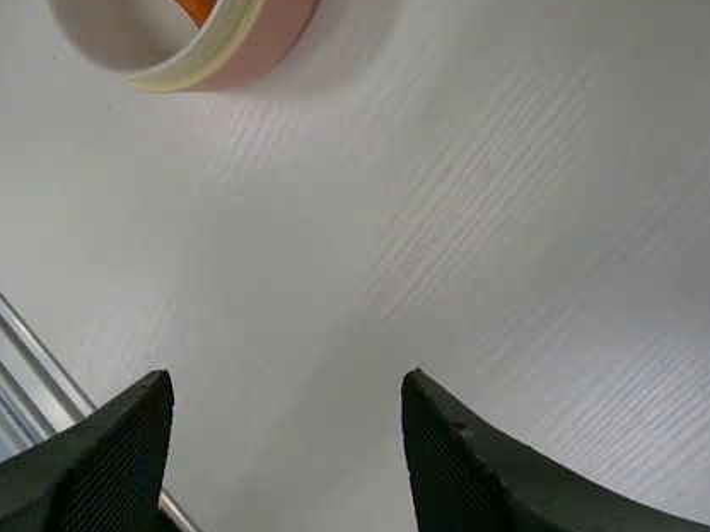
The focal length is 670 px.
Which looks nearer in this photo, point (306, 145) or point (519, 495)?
point (519, 495)

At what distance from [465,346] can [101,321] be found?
21.3cm

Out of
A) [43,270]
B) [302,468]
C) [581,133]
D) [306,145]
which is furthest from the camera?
[43,270]

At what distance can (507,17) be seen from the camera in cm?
24.5

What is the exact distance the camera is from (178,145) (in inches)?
12.74

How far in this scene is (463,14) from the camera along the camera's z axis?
0.826 feet

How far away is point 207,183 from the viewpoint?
32.0 centimetres

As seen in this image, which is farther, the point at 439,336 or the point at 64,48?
the point at 64,48

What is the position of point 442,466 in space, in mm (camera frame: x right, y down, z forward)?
(14, 33, 109)

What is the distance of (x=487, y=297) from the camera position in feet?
0.871

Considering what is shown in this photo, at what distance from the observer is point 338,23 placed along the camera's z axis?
27.5 cm

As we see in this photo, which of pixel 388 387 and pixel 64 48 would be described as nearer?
pixel 388 387

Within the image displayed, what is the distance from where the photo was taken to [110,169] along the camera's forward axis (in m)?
0.348

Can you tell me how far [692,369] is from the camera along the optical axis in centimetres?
23.6

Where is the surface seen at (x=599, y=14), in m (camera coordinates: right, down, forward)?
(0.081, -0.083, 0.232)

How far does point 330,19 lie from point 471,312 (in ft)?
0.432

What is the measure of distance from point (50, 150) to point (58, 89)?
3.5 cm

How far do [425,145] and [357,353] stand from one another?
0.310 feet

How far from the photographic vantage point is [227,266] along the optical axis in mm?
322

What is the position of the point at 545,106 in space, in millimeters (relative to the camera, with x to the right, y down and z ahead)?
(67, -56, 244)

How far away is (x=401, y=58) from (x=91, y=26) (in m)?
0.133

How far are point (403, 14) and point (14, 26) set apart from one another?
0.774ft

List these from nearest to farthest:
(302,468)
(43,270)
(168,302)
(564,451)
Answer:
(564,451) → (302,468) → (168,302) → (43,270)
